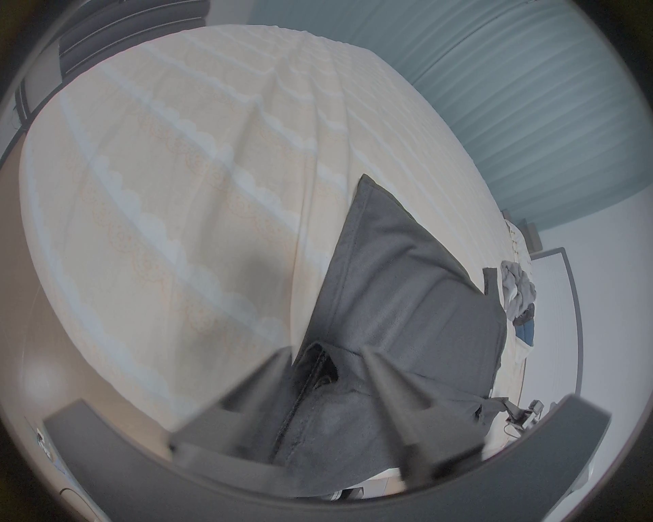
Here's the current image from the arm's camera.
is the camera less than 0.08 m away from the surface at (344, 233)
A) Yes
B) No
B
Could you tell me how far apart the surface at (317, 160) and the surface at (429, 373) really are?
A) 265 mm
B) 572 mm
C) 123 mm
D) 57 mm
A
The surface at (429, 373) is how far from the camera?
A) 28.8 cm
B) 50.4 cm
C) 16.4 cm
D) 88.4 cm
C
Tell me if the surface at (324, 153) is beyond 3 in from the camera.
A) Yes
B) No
A
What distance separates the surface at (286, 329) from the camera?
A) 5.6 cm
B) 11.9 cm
B
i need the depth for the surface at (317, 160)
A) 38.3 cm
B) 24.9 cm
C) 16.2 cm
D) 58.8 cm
C
